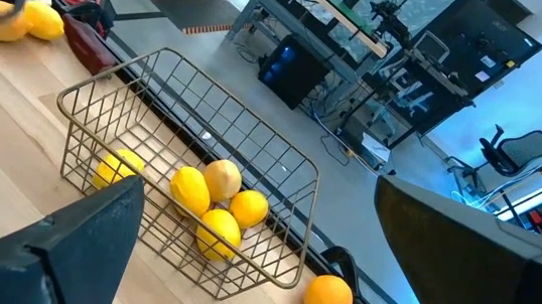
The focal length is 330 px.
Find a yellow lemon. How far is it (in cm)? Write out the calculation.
Pixel: (249, 202)
Opposite edges: (240, 193), (258, 222)
Size in the image = sqrt((258 - 240)^2 + (222 - 193)^2) = 34 px
Actual size ≈ 4.8 cm
Depth = focal length * actual size / size in the image = 330 * 4.8 / 34 = 46.6 cm
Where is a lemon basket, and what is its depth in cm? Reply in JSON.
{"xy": [166, 116], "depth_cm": 53.5}
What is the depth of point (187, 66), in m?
2.417
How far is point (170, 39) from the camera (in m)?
2.620
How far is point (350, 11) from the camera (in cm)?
302.7
